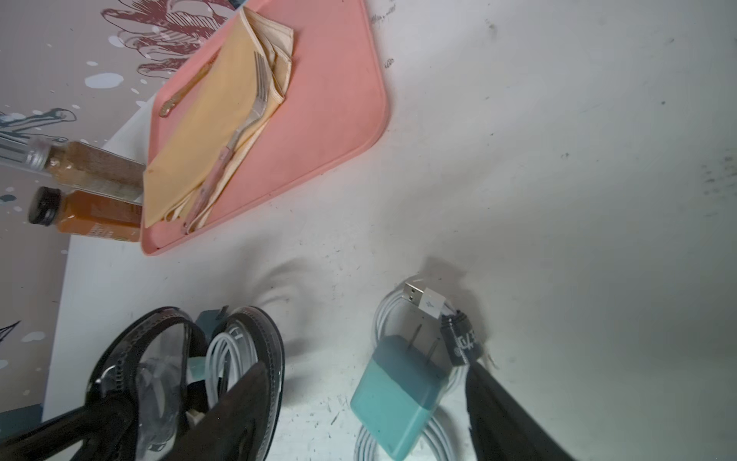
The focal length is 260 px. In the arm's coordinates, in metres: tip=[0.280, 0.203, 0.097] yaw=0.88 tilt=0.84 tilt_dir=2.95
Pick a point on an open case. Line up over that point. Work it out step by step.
Open case: pixel (259, 330)
Going straight down, the gripper lands at: (430, 341)
Offset right in the picture ≈ -0.098 m
Offset up in the picture ≈ 0.004 m
Picture right, in the arm's axes = (cos(yaw), sin(yaw)) = (cos(0.88), sin(0.88)) = (0.637, 0.771)
Picture up, in the arm's axes = (-sin(yaw), cos(yaw)) = (-0.771, 0.637)
Move = offset right × picture right + offset up × picture up = -0.098 × (0.637, 0.771) + 0.004 × (-0.771, 0.637) = (-0.066, -0.073) m
Goal = tip + move = (0.280, 0.203) + (-0.066, -0.073) = (0.214, 0.130) m
Distance to move = √((-0.066)² + (-0.073)²) = 0.098 m
Already lined up (within 0.02 m)? 0.098 ≥ 0.02, so no
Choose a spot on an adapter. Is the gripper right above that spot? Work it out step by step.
Adapter: pixel (399, 392)
Going straight down, the gripper lands at: (430, 341)
Offset right in the picture ≈ -0.009 m
Offset up in the picture ≈ -0.020 m
Picture right, in the arm's axes = (cos(yaw), sin(yaw)) = (cos(0.88), sin(0.88)) = (0.637, 0.771)
Picture up, in the arm's axes = (-sin(yaw), cos(yaw)) = (-0.771, 0.637)
Move = offset right × picture right + offset up × picture up = -0.009 × (0.637, 0.771) + (-0.020) × (-0.771, 0.637) = (0.010, -0.020) m
Goal = tip + move = (0.280, 0.203) + (0.010, -0.020) = (0.290, 0.183) m
Distance to move = √(0.010² + (-0.020)²) = 0.022 m
Lined up (within 0.02 m)? 0.022 ≥ 0.02, so no
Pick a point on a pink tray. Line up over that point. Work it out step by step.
Pink tray: pixel (359, 119)
Going straight down, the gripper lands at: (430, 341)
Offset right in the picture ≈ -0.052 m
Offset up in the picture ≈ 0.168 m
Picture right, in the arm's axes = (cos(yaw), sin(yaw)) = (cos(0.88), sin(0.88)) = (0.637, 0.771)
Picture up, in the arm's axes = (-sin(yaw), cos(yaw)) = (-0.771, 0.637)
Move = offset right × picture right + offset up × picture up = -0.052 × (0.637, 0.771) + 0.168 × (-0.771, 0.637) = (-0.163, 0.067) m
Goal = tip + move = (0.280, 0.203) + (-0.163, 0.067) = (0.117, 0.270) m
Distance to move = √((-0.163)² + 0.067²) = 0.176 m
Already lined up (within 0.02 m)? 0.176 ≥ 0.02, so no
